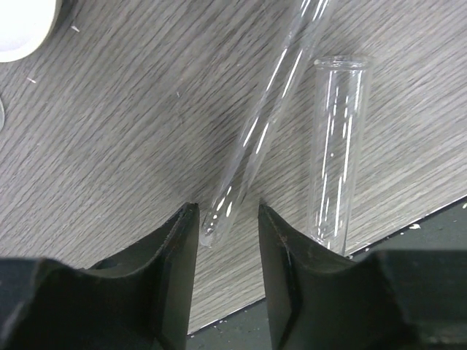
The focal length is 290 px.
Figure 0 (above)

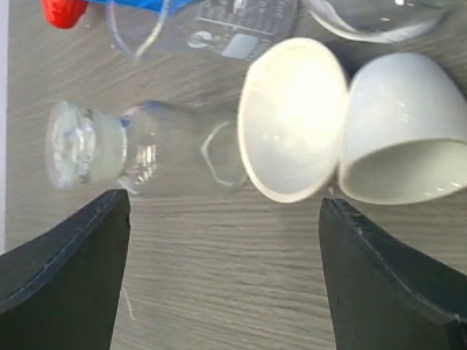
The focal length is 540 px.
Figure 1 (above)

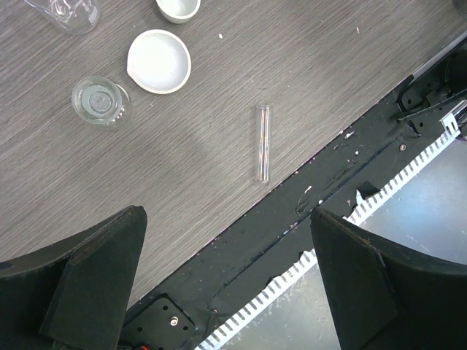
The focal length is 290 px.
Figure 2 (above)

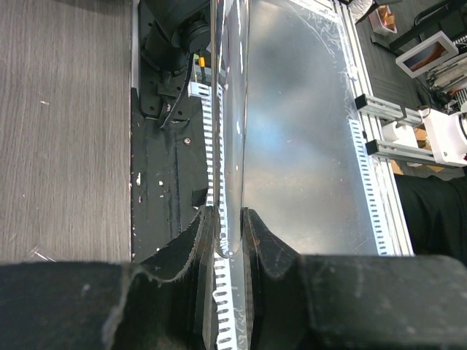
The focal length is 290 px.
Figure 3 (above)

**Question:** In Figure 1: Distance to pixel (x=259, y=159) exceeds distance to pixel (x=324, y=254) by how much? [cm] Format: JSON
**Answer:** {"answer_cm": 8.6}

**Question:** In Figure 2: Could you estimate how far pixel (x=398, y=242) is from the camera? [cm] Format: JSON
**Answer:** {"answer_cm": 44.0}

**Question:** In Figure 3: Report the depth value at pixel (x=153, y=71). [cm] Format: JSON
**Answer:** {"answer_cm": 40.3}

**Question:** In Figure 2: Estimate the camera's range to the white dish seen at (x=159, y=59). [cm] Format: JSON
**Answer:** {"answer_cm": 30.7}

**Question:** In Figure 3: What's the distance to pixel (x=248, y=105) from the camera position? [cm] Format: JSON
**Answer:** {"answer_cm": 49.5}

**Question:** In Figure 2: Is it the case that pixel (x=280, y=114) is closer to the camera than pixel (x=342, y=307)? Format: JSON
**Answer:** {"answer": false}

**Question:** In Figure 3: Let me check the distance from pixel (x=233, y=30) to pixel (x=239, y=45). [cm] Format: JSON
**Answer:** {"answer_cm": 0.6}

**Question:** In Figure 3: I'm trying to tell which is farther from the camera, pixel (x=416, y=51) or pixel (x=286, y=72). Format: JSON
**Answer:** {"answer": "pixel (x=416, y=51)"}

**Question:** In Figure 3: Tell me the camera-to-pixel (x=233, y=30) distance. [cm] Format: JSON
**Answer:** {"answer_cm": 10.3}

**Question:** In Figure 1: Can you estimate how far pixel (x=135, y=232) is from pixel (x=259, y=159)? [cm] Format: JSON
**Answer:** {"answer_cm": 16.1}

